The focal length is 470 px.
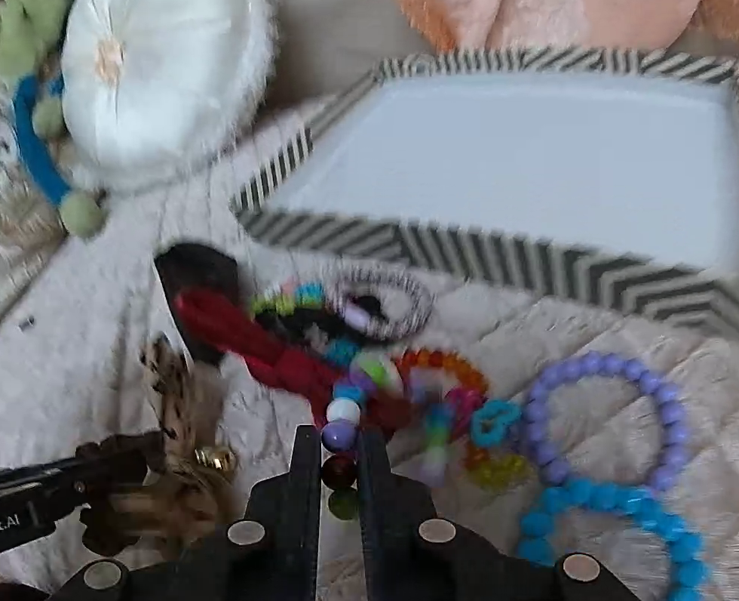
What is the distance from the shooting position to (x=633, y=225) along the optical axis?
0.711ft

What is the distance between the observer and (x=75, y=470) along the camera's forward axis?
15.6cm

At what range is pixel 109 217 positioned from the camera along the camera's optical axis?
0.560 m

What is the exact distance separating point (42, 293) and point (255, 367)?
485 mm

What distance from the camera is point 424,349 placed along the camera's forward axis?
8.37 inches

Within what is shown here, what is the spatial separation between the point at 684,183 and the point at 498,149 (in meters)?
0.133

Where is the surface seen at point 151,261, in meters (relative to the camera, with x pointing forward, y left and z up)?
(0.400, 0.203, 0.038)

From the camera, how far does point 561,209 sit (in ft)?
0.804

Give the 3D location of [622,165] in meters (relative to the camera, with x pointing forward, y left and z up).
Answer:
(0.250, -0.158, 0.084)

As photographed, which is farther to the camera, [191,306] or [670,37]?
[670,37]

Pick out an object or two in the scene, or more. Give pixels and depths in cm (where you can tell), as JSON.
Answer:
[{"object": "round white satin cushion", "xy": [166, 67], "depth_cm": 44.4}, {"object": "lilac bead bracelet", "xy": [603, 414]}, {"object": "zigzag-striped tray", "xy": [505, 256], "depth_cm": 20.5}, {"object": "bright blue bead bracelet", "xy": [618, 543]}]

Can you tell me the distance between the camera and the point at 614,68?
295mm

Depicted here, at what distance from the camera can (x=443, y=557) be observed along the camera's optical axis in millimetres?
68

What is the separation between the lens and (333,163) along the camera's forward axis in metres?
0.379

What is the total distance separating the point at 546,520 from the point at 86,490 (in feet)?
0.599

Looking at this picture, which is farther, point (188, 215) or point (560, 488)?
point (188, 215)

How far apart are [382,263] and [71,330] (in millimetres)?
318

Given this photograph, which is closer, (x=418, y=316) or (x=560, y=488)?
(x=560, y=488)
